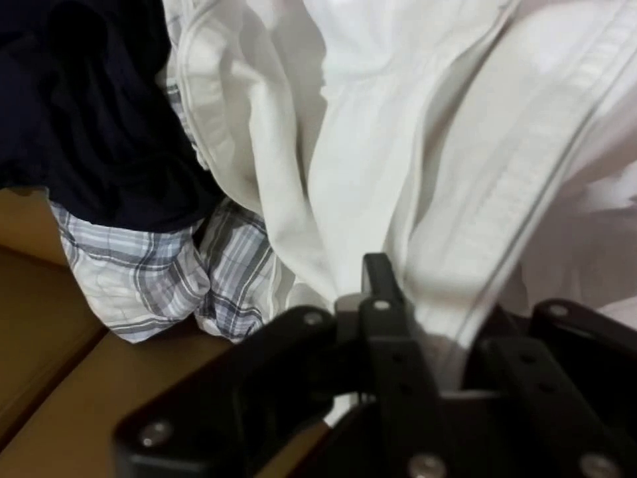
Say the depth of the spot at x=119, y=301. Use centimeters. 52.4
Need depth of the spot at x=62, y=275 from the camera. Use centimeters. 64.2
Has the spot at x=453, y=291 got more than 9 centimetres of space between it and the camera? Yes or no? yes
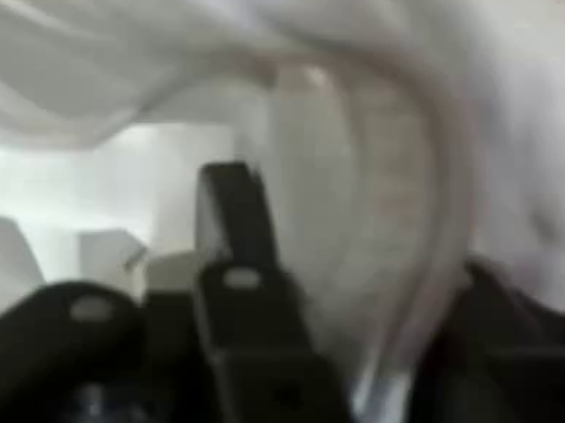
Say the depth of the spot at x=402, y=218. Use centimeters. 14.7
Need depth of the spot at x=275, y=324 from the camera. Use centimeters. 12.3
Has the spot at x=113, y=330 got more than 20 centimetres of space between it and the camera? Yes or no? no
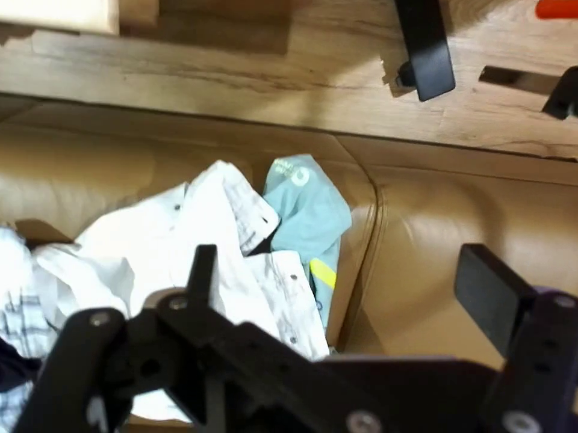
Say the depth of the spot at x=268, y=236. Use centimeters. 61.3
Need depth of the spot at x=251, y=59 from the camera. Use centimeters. 97.7
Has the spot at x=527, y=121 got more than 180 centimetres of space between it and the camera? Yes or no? no
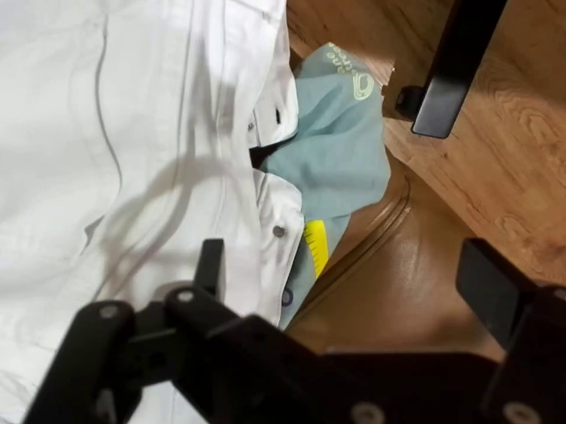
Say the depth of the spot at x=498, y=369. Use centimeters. 8.2
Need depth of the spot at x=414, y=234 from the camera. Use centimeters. 46.1
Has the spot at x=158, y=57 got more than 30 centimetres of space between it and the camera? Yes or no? no
